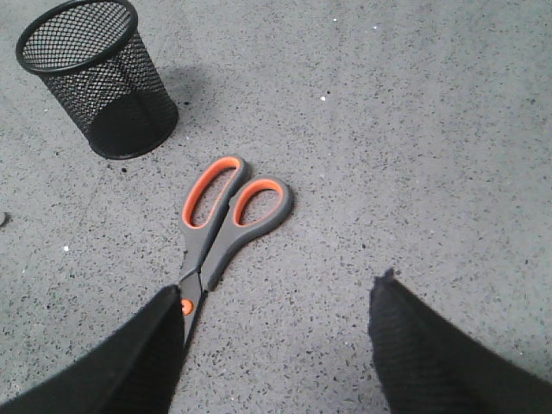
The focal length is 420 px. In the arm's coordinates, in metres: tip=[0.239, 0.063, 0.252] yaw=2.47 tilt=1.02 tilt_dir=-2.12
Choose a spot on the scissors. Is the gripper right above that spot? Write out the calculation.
Scissors: pixel (213, 241)
Spot straight below the gripper: (335, 411)
Error right in the picture: about -0.071 m
Error up in the picture: about 0.108 m
Picture right, in the arm's axes = (cos(yaw), sin(yaw)) = (cos(2.47), sin(2.47)) = (-0.783, 0.622)
Picture up, in the arm's axes = (-sin(yaw), cos(yaw)) = (-0.622, -0.783)
Move = error right * picture right + error up * picture up = -0.071 * (-0.783, 0.622) + 0.108 * (-0.622, -0.783) = (-0.012, -0.129) m
Goal = tip + move = (0.239, 0.063) + (-0.012, -0.129) = (0.227, -0.066) m
Distance to move = sqrt((-0.012)^2 + (-0.129)^2) = 0.130 m
Lined up (within 0.02 m)? 0.130 >= 0.02, so no
